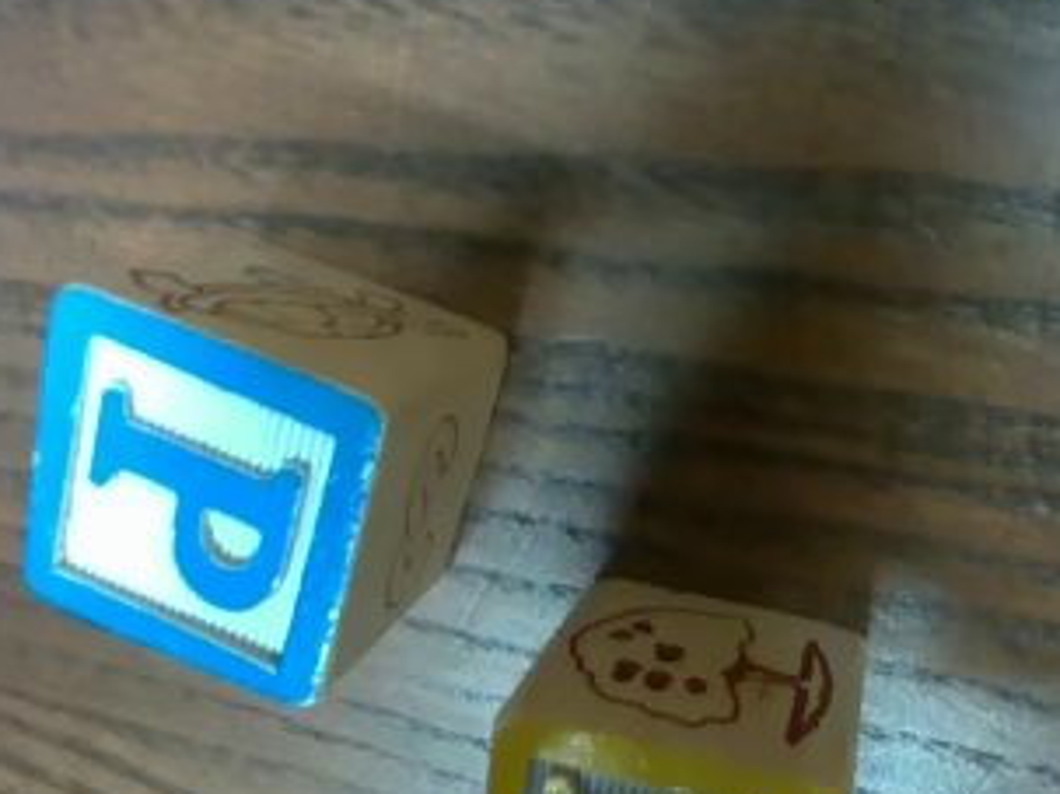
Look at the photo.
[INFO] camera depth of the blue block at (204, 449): 93 millimeters
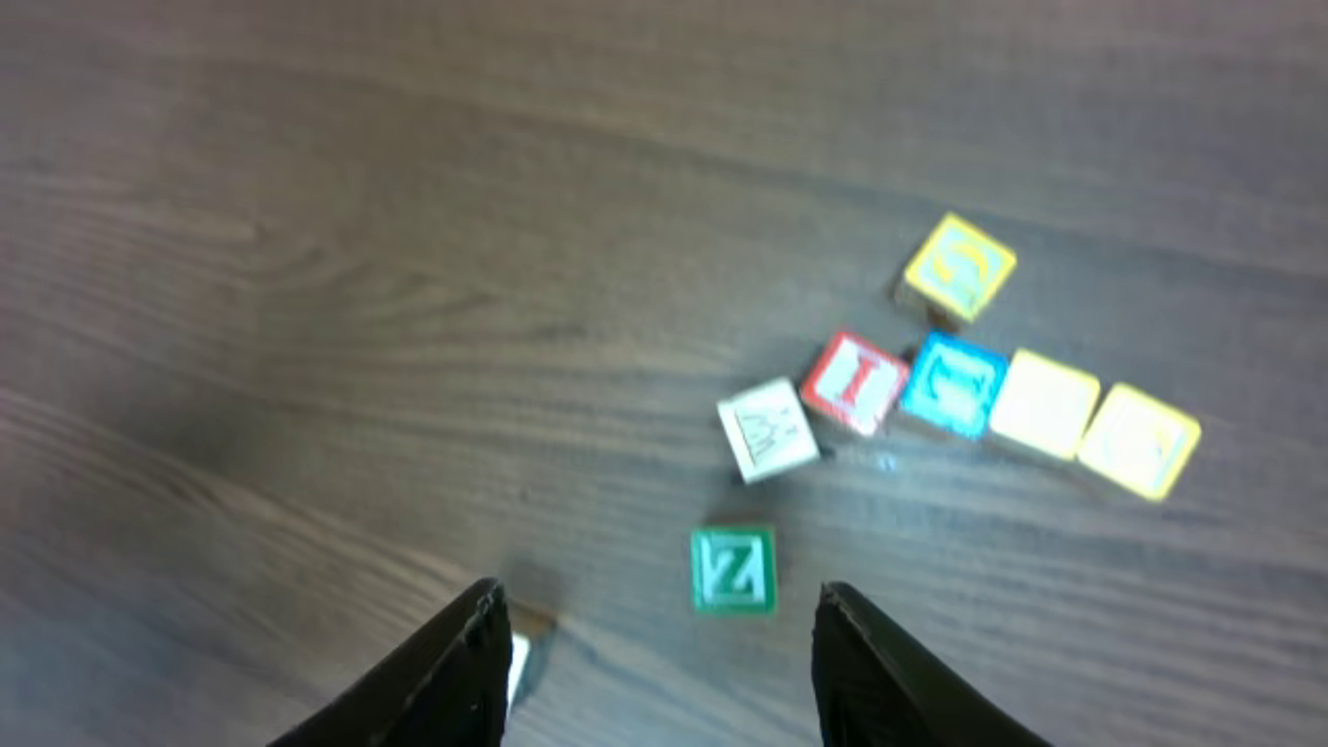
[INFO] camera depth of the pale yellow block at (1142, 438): 222 millimeters
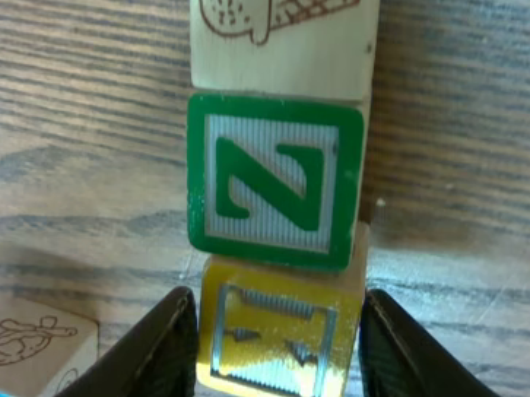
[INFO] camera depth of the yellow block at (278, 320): 88 millimeters
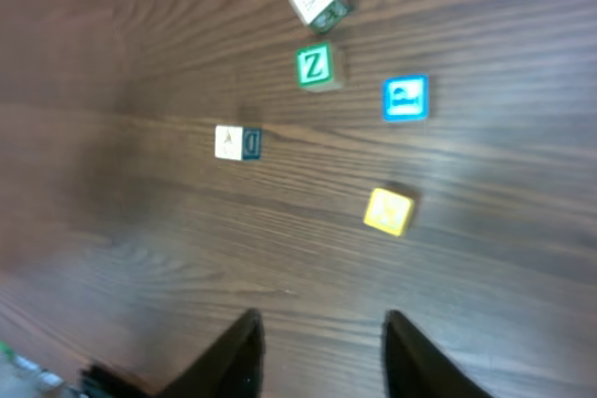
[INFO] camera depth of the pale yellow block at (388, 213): 269 millimeters
